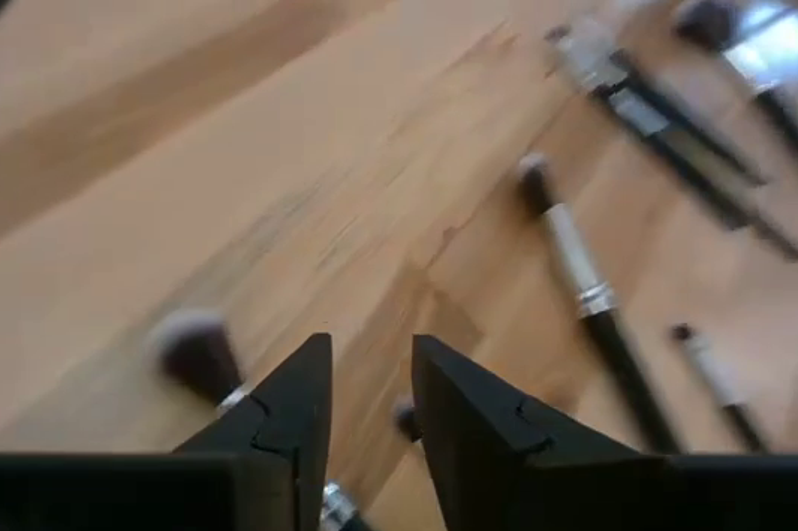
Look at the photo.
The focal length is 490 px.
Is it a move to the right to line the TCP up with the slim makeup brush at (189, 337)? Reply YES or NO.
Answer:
NO
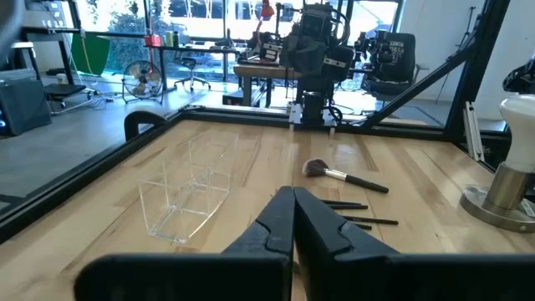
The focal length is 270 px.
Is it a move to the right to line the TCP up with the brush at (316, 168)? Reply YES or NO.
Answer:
YES
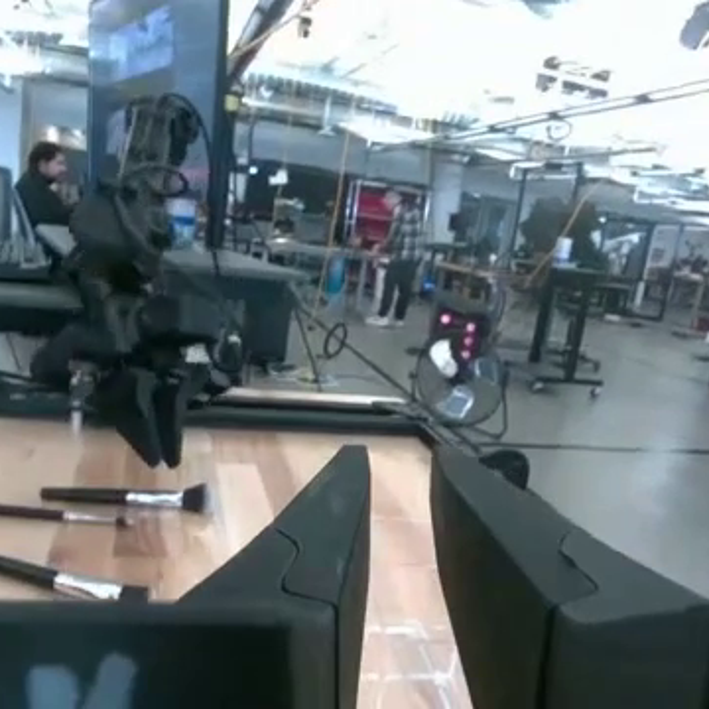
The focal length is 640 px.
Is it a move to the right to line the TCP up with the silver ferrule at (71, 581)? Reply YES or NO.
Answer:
NO
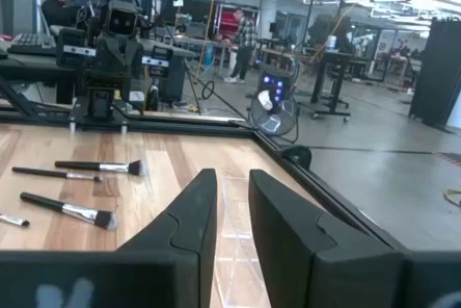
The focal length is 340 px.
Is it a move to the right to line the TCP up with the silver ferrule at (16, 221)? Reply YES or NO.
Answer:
NO
